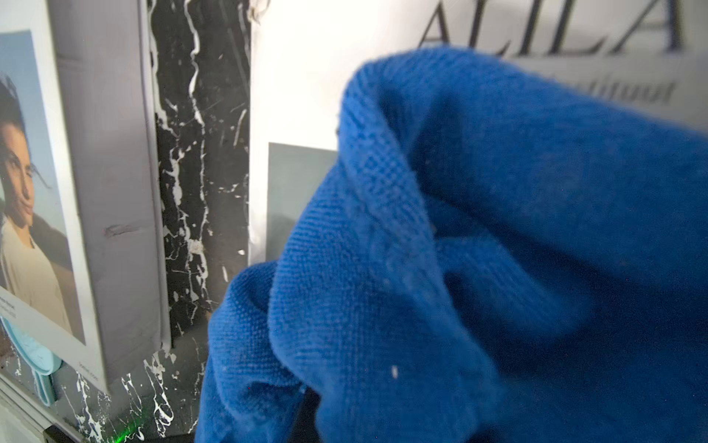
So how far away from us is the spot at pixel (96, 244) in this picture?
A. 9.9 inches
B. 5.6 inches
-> B. 5.6 inches
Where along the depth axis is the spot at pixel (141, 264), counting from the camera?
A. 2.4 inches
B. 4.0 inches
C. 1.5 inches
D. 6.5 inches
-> D. 6.5 inches
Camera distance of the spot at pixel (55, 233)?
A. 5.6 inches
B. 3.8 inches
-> A. 5.6 inches
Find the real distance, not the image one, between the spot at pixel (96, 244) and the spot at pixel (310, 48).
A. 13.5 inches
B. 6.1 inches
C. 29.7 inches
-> B. 6.1 inches
